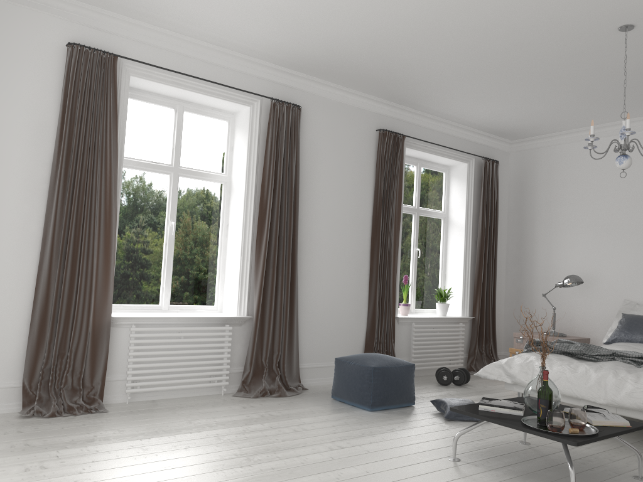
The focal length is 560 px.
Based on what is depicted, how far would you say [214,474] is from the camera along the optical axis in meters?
2.94

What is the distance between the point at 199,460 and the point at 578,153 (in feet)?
18.9

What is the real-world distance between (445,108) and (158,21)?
3.23 meters

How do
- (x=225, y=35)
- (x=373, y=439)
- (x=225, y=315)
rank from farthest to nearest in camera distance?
(x=225, y=315) → (x=225, y=35) → (x=373, y=439)

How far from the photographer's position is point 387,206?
610 cm

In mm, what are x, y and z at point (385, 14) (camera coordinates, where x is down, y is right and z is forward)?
(-1672, 469, 4101)

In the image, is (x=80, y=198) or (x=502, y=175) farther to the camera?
(x=502, y=175)

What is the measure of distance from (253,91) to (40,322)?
2681 millimetres

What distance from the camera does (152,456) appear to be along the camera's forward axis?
3.16 metres

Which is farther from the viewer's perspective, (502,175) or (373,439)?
(502,175)

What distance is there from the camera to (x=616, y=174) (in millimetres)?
6383

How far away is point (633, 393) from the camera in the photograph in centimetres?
383

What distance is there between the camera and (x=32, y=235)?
13.2ft

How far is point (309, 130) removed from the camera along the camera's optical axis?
5536 millimetres

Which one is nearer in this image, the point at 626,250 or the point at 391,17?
the point at 391,17

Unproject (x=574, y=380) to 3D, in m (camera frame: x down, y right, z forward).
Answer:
(1.05, 1.90, 4.18)

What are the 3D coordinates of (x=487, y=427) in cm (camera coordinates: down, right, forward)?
(142, 126, 423)

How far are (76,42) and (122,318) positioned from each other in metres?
2.14

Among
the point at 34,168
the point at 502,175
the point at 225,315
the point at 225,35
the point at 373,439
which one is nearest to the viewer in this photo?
the point at 373,439

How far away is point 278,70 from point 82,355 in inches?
120

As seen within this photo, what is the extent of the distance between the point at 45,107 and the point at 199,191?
4.98ft

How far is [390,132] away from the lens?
6088mm

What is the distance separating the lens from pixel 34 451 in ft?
10.3
